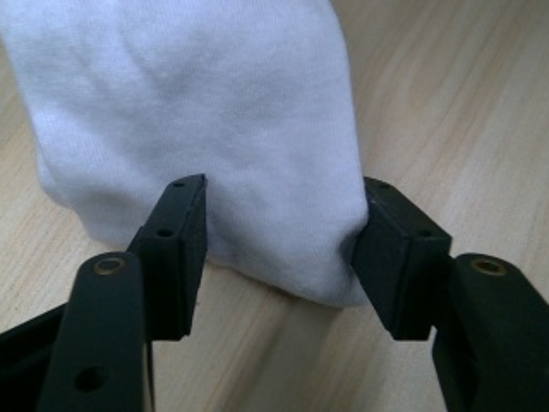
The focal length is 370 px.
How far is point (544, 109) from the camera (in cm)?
12.7
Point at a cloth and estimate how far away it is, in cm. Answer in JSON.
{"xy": [177, 88], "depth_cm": 8.6}
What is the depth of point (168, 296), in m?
0.07
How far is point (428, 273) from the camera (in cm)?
7.3
